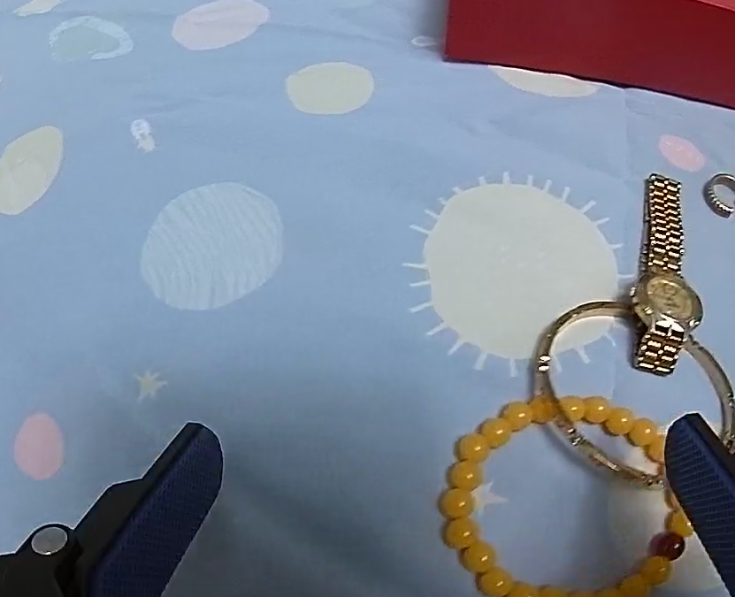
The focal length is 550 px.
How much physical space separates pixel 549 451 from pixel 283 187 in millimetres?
115

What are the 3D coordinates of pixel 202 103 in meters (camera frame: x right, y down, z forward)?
(-0.066, -0.075, 0.198)

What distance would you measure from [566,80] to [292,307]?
143mm

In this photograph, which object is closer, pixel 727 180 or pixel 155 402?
pixel 155 402

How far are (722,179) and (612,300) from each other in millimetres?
77

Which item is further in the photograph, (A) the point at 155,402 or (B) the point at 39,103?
(B) the point at 39,103

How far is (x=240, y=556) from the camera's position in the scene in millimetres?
121

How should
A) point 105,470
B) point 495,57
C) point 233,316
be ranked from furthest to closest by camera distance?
point 495,57 > point 233,316 > point 105,470

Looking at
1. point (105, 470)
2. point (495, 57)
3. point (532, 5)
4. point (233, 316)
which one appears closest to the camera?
point (105, 470)

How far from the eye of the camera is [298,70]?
0.205 metres

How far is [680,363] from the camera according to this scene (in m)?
0.138

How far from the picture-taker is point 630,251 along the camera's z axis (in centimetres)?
15.7

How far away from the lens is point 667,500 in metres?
0.120

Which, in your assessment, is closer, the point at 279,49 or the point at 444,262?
the point at 444,262

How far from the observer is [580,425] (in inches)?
5.21

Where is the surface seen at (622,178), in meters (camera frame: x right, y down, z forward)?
(0.088, -0.042, 0.172)

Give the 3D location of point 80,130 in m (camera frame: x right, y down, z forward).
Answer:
(-0.122, -0.067, 0.197)

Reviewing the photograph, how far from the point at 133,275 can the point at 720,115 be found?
0.774ft

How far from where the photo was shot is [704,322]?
0.471ft

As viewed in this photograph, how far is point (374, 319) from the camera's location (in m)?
0.151

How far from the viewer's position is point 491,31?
7.42 inches

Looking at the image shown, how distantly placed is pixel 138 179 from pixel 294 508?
0.125 metres

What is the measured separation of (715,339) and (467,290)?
0.079 m
